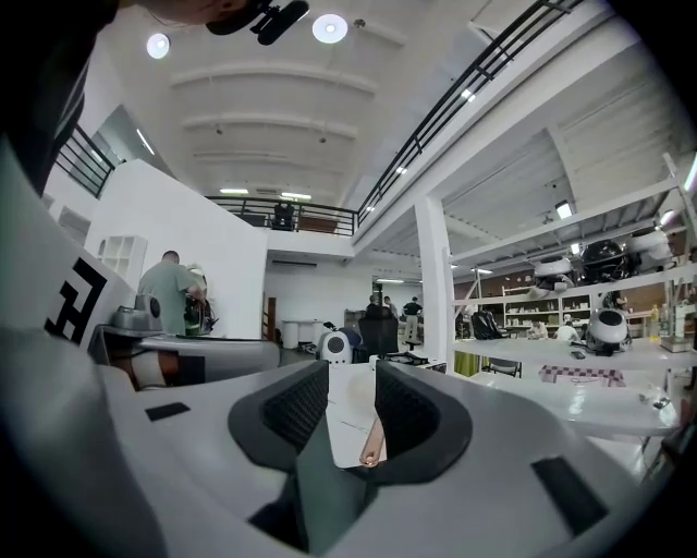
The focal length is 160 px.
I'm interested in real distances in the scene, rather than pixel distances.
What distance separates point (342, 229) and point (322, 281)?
1601 millimetres

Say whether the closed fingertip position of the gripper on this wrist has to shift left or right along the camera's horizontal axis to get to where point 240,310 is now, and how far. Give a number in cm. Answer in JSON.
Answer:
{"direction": "left", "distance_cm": 129.6}

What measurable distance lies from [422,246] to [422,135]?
5.672 feet

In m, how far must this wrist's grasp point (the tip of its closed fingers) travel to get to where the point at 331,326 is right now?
1.769

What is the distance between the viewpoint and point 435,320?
4.755 ft

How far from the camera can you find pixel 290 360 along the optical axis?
3.110 m

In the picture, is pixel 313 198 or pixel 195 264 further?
pixel 313 198

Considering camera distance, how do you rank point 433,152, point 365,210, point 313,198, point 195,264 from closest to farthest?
point 433,152 < point 195,264 < point 365,210 < point 313,198

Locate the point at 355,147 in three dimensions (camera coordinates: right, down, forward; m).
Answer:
(0.203, -4.137, 4.305)

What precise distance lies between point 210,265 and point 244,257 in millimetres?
446

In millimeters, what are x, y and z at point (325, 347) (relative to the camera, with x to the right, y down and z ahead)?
(-254, 706, 1669)

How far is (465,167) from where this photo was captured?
114.3 cm

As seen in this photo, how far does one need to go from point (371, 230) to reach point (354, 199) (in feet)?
15.499

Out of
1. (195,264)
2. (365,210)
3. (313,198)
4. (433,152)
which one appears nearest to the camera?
(433,152)

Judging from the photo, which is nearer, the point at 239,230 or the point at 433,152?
the point at 433,152

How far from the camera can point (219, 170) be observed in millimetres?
4643

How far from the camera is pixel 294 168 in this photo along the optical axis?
516.4 cm

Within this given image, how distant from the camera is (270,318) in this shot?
3.115 metres

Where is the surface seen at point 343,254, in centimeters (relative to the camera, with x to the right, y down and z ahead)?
(-12.9, -62.0, 386.0)

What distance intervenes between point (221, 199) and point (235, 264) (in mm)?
2975

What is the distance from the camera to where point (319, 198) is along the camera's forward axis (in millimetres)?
6512

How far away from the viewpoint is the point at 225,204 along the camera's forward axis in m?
3.326

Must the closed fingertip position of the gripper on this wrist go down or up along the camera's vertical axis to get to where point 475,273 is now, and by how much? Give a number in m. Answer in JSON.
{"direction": "up", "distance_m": 0.142}

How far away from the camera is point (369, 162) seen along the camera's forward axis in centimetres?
381.6

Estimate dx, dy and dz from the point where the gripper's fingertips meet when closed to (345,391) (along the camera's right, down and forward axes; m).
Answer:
(-0.007, 0.415, 0.511)

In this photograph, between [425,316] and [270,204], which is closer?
[425,316]

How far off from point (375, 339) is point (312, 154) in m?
5.924
